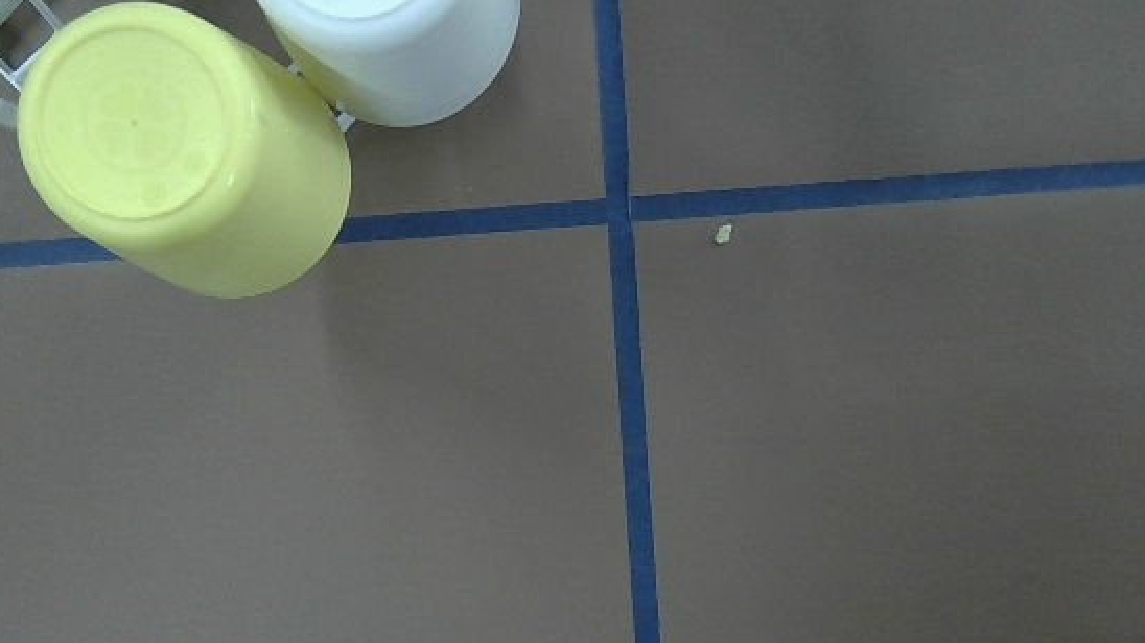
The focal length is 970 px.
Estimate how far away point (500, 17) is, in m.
0.27
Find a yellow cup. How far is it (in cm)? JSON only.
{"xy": [170, 145], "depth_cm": 22.3}
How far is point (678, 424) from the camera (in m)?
0.38
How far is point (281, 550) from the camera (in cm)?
38.4
